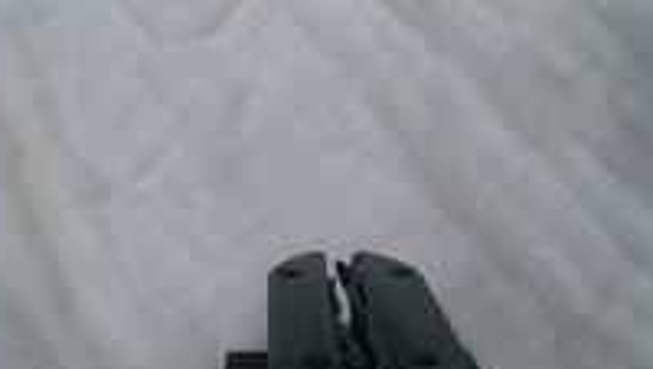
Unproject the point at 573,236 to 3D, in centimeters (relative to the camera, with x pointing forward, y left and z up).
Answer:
(12.5, -4.2, -0.9)

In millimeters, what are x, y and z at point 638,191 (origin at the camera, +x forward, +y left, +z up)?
(129, -55, -1)

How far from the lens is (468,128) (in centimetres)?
13.5

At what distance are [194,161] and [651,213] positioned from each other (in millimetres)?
81

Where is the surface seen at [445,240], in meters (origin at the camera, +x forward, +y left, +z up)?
(0.125, -0.020, -0.010)

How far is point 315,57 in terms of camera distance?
0.142 meters

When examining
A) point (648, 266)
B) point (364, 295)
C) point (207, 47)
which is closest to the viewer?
point (364, 295)

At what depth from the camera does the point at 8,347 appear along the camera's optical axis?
0.115 meters

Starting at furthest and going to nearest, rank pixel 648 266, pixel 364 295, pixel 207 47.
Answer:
1. pixel 207 47
2. pixel 648 266
3. pixel 364 295

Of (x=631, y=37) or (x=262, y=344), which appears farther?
(x=631, y=37)

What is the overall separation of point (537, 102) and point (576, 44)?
1.6 cm

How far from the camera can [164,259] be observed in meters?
0.123

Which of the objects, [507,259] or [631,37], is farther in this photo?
[631,37]

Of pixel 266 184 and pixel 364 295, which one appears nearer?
pixel 364 295

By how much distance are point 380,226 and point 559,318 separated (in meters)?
0.033

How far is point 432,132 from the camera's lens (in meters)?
0.134

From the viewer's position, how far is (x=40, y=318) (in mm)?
118

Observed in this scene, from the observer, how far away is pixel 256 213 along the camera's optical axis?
0.415ft

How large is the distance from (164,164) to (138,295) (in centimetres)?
2.6

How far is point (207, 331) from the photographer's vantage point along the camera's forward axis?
0.383 feet

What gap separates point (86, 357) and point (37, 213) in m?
0.029

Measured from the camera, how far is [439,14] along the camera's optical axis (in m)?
0.146
